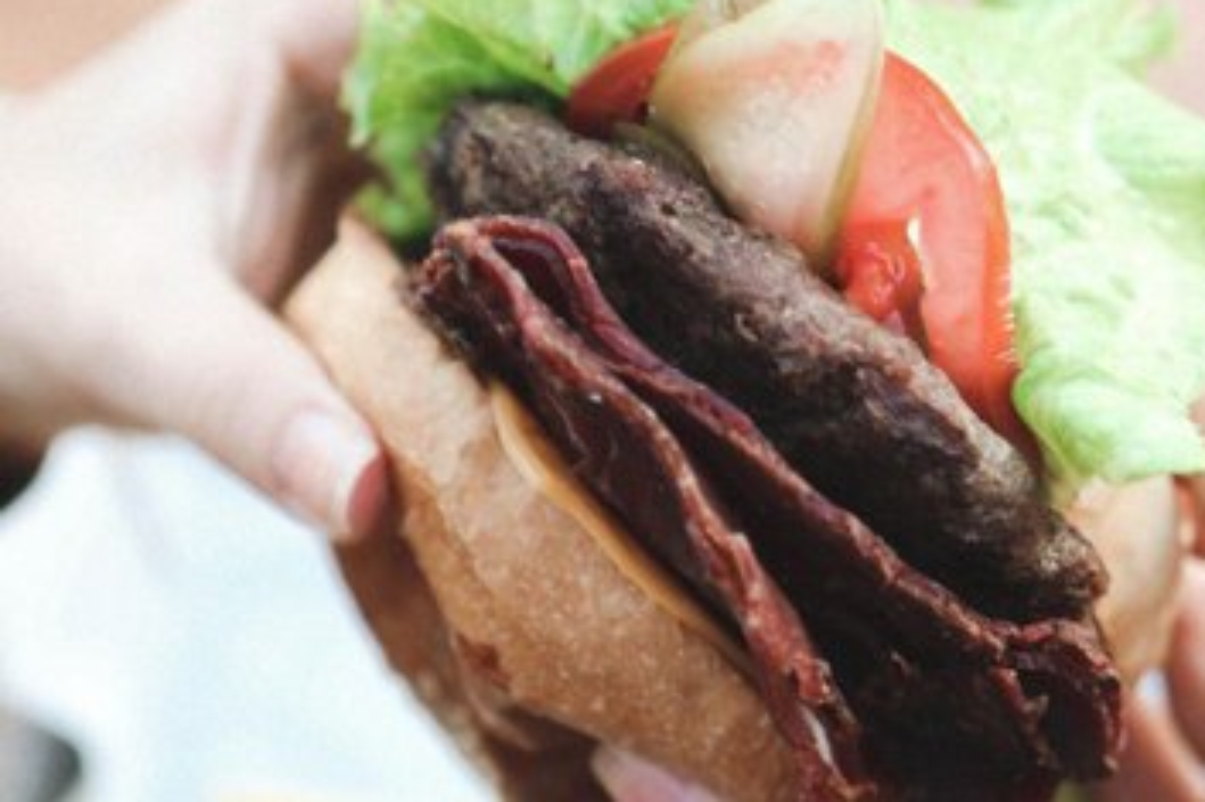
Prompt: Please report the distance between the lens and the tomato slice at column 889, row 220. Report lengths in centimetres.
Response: approximately 38.8 centimeters

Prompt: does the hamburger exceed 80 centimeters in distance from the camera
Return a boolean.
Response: false

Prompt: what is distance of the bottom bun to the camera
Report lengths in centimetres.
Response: approximately 40.4 centimeters

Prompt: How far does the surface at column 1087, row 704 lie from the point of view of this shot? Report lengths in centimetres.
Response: approximately 39.0 centimeters

